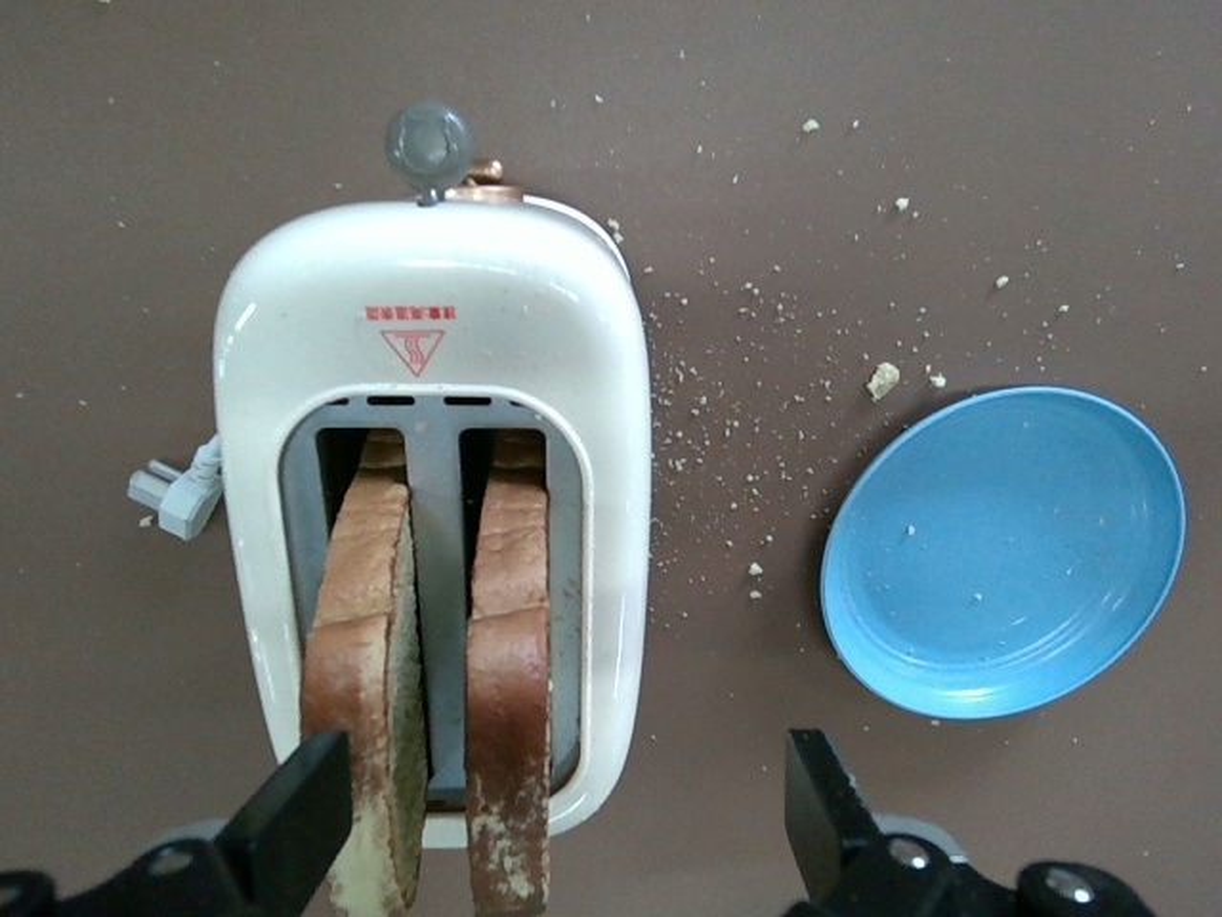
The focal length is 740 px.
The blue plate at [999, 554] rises 2.4 cm from the work surface.
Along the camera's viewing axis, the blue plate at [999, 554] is 41.4 cm out.
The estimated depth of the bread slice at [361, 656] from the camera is 16.9 cm.
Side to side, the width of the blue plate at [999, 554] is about 19.6 cm.
